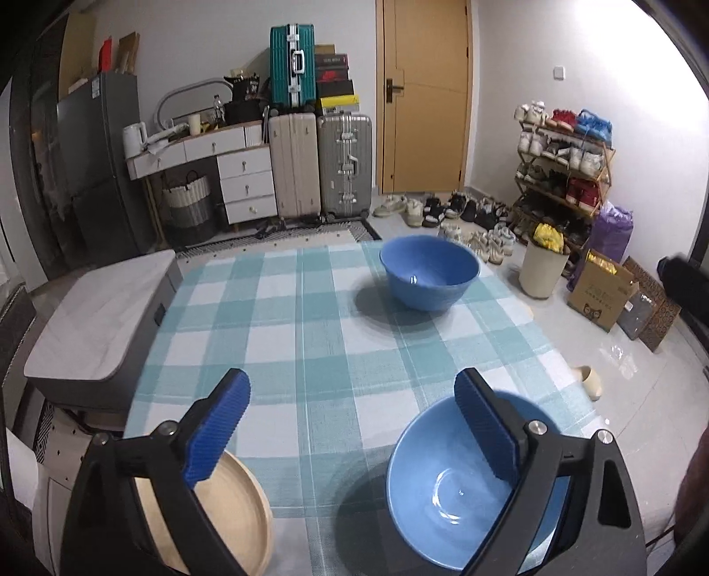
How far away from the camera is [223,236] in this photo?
172.6cm

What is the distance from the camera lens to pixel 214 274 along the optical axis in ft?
1.831

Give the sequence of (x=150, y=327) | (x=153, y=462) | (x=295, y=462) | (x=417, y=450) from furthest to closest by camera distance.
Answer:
(x=150, y=327) → (x=295, y=462) → (x=417, y=450) → (x=153, y=462)

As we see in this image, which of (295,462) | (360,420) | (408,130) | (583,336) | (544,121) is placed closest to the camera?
(295,462)

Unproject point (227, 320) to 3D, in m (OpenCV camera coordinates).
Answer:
(-0.220, 0.045, 0.441)

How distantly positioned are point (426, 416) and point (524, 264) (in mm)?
1283

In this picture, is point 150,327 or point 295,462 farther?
point 150,327

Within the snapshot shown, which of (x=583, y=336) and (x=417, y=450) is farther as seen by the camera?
(x=583, y=336)

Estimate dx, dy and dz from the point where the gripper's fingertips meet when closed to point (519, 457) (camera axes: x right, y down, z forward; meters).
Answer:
(0.049, 0.013, -0.073)

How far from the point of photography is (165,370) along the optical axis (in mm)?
345

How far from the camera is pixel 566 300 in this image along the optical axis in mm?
1142

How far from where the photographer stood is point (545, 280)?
1082 millimetres

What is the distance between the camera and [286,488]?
0.231m

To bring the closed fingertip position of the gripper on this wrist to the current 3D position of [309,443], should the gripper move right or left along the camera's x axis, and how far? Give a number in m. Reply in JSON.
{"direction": "left", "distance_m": 0.049}

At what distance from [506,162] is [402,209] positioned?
3.458 ft

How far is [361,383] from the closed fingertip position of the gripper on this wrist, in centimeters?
23.1

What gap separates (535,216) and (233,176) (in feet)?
6.442

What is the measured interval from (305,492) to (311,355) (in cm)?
19.7

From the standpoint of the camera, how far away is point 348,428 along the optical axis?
11.60 inches

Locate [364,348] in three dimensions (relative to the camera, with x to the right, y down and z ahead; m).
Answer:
(0.019, 0.080, 0.395)

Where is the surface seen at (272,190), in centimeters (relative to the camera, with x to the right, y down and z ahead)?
(-52.0, -67.4, 162.7)

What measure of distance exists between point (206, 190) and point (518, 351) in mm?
1926

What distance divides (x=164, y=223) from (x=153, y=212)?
0.149 metres

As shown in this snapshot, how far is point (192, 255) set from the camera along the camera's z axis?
1.546m

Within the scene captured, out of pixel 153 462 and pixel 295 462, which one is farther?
pixel 295 462

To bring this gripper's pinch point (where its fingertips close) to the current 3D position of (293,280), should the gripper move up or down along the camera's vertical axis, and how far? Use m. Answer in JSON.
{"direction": "up", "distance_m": 0.063}

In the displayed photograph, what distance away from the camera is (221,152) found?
1.374 meters
